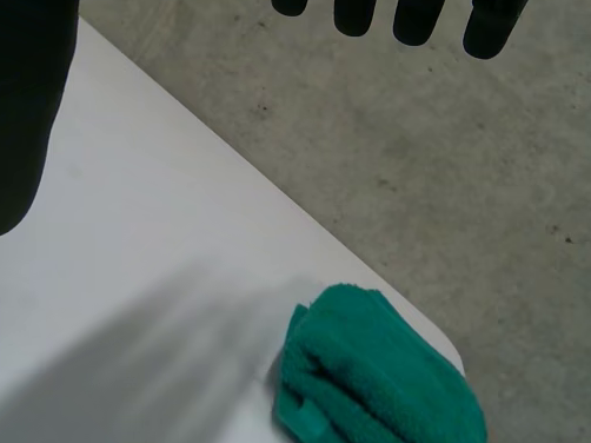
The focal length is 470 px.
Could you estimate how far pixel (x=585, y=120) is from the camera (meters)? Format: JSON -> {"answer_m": 0.593}
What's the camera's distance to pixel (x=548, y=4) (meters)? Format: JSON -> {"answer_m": 0.568}
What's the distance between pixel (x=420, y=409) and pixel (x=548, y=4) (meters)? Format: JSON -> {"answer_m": 0.517}
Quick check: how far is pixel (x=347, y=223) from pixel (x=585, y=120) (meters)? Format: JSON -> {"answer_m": 0.329}
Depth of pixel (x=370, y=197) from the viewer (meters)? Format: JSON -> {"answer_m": 0.676}
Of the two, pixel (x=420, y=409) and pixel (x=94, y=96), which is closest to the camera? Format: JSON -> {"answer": "pixel (x=420, y=409)"}
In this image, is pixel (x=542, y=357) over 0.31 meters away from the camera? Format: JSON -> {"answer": true}
